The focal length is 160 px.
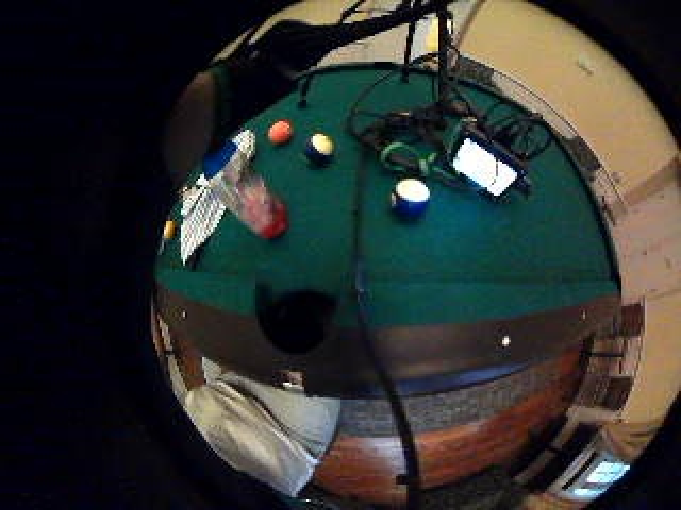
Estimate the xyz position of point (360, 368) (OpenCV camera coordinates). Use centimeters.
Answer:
(-2.8, 15.2, 19.8)

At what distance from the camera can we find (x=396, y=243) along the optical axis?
0.854 feet

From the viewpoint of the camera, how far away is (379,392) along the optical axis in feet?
0.610

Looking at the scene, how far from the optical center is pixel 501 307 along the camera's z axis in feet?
0.744

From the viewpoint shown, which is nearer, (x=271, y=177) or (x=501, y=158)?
(x=501, y=158)

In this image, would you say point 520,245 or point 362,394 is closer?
point 362,394

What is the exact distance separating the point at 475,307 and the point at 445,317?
5.5cm

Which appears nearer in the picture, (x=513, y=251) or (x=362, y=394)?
(x=362, y=394)

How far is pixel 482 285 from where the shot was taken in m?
0.240

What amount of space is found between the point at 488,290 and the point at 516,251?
11.0 centimetres

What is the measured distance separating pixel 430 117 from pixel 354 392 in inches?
23.48

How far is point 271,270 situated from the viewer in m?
0.236

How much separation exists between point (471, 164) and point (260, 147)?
1.729ft

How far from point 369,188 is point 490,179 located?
0.239m

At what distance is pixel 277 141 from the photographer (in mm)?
283

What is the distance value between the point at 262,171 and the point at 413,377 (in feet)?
1.676

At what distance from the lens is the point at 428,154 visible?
1.026 ft

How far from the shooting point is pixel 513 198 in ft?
0.943

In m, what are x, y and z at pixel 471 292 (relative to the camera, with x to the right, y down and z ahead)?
(0.146, 0.051, 0.237)

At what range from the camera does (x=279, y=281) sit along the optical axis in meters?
0.231

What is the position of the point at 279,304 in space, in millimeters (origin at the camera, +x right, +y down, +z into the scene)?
(-160, 70, 224)
